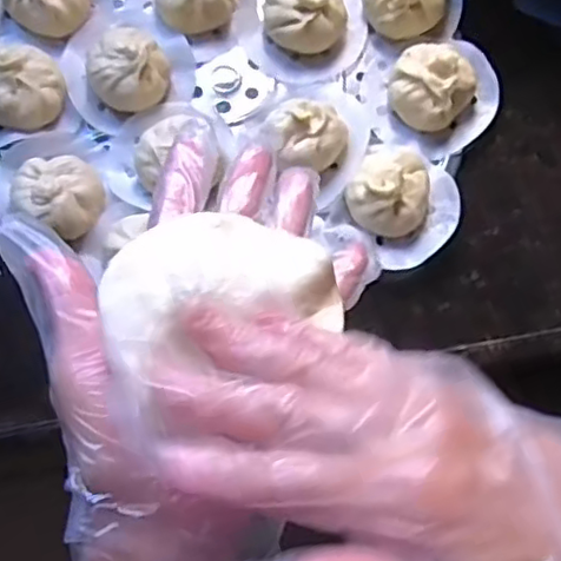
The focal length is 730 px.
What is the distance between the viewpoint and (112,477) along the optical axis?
0.819 ft

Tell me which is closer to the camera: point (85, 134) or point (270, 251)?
point (270, 251)

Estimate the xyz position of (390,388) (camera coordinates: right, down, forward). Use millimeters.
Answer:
(33, 33, 222)

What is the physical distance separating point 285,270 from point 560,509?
12.7 cm

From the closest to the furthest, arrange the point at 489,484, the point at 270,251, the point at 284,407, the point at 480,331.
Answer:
the point at 489,484 → the point at 284,407 → the point at 270,251 → the point at 480,331

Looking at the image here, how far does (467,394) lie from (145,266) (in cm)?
12.5

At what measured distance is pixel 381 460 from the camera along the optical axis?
0.671 ft

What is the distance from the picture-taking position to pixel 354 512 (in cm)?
20.0

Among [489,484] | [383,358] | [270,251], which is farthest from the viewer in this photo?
[270,251]

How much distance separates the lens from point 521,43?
0.553 metres

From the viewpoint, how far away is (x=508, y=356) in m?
0.488

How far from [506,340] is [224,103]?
0.260 m

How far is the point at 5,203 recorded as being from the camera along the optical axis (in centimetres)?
48.1

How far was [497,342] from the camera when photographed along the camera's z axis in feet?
1.613

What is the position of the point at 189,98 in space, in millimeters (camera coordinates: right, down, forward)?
(-67, -133, 534)

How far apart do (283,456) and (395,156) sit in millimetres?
321

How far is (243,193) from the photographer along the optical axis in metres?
0.315

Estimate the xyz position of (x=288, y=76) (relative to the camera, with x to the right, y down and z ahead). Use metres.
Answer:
(0.006, -0.151, 0.544)

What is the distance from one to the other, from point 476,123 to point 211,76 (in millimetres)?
195

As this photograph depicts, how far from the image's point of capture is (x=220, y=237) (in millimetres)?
289

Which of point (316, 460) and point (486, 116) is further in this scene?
point (486, 116)

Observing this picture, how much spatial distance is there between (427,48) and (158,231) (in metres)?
0.311

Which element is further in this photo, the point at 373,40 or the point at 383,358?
the point at 373,40
